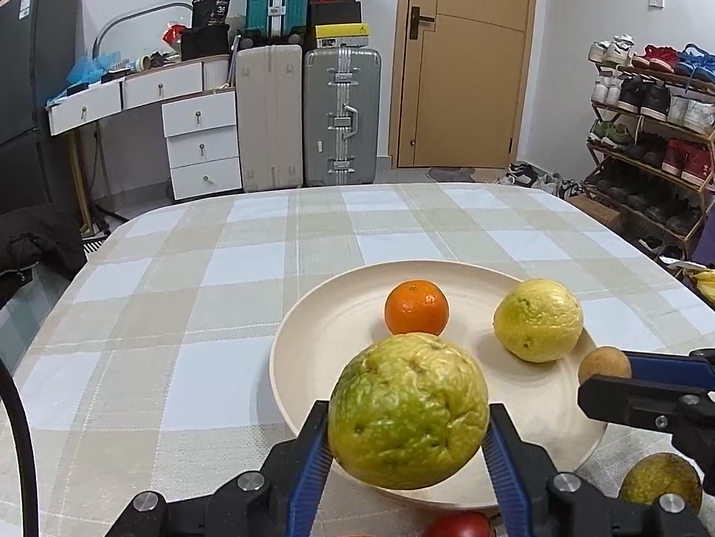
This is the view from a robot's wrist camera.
> Is it untrue that the large green-yellow citrus at (409, 411) is not left of the green-yellow fruit at (660, 483)?
yes
> From the camera's viewpoint, should the large green-yellow citrus at (409, 411) be moved left or right to close the sideways gap to the green-yellow fruit at (660, 483)?
right
> If a depth image from this camera shows near things brighter, would the large green-yellow citrus at (409, 411) appear brighter than the green-yellow fruit at (660, 483)?
yes
> Would an on-camera flash light the large green-yellow citrus at (409, 411) more strongly than the green-yellow fruit at (660, 483)?
yes
